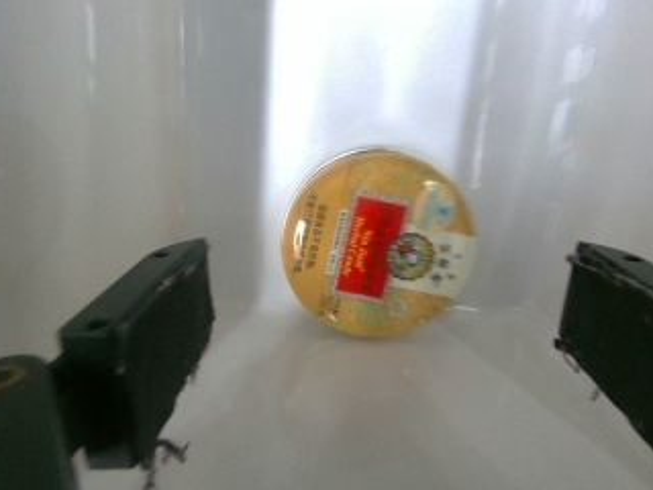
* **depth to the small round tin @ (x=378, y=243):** 0.19 m.
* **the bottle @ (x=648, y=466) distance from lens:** No bottle in this image.
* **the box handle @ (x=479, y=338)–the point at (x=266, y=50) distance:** No box handle in view.
